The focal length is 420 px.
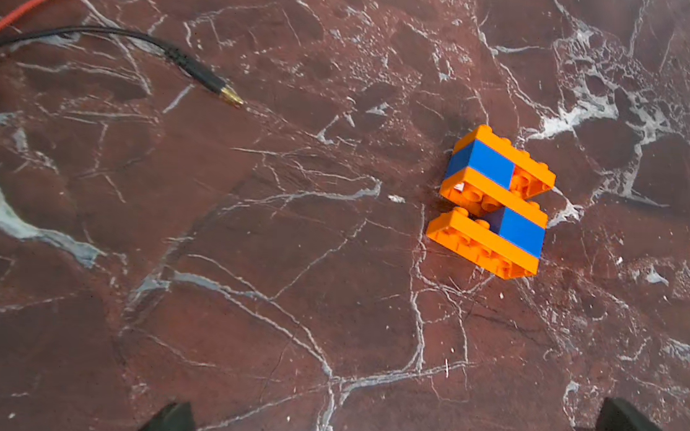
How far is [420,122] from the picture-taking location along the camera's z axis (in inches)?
10.89

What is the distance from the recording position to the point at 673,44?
38.8cm

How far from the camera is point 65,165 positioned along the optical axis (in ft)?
0.70

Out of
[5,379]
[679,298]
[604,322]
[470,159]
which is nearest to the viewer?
[5,379]

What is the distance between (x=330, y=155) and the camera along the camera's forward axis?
25.4cm

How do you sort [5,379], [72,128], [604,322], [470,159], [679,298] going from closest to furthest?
[5,379]
[72,128]
[470,159]
[604,322]
[679,298]

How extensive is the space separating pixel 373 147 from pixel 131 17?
0.492 feet

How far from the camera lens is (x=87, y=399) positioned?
0.656ft

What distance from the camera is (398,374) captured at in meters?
0.24

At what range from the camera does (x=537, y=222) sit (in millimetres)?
249

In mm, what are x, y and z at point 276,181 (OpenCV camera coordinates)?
(-37, -19, 241)

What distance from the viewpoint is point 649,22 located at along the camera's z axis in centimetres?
38.1

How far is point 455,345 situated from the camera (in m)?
0.25

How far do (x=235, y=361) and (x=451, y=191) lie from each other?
15.6 cm

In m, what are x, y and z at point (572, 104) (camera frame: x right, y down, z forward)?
(0.191, -0.087, 0.324)

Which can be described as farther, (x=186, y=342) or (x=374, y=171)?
(x=374, y=171)

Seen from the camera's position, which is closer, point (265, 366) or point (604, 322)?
point (265, 366)

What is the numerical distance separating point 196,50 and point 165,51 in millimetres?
17

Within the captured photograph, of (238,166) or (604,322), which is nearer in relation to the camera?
(238,166)

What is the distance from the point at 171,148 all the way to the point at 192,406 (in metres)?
0.12

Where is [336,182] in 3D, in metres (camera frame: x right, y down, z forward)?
(-0.004, -0.019, 0.251)

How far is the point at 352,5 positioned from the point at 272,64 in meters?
0.07
